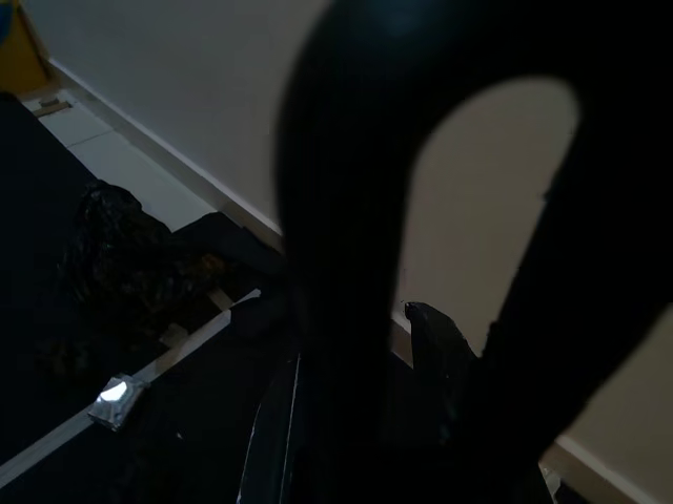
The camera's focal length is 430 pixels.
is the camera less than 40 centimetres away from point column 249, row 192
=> No
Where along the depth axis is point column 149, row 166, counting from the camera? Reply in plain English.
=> Along the camera's viewing axis, point column 149, row 166 is 114.5 centimetres out.
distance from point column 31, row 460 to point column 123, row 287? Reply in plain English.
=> A straight line from point column 31, row 460 to point column 123, row 287 would be 28.3 centimetres long.
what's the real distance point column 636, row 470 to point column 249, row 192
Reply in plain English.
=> Measured in 3D, the distance from point column 636, row 470 to point column 249, row 192 is 77.2 centimetres.
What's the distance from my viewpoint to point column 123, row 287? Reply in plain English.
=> From the lens, point column 123, row 287 is about 75.6 centimetres away.
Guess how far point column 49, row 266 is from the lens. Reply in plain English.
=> Seen from the camera, point column 49, row 266 lies at a depth of 89.3 centimetres.
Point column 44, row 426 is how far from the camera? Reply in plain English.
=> Point column 44, row 426 is at a depth of 66.9 centimetres.
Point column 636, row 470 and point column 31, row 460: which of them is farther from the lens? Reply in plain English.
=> Of point column 636, row 470 and point column 31, row 460, the more distant from the viewpoint is point column 31, row 460.
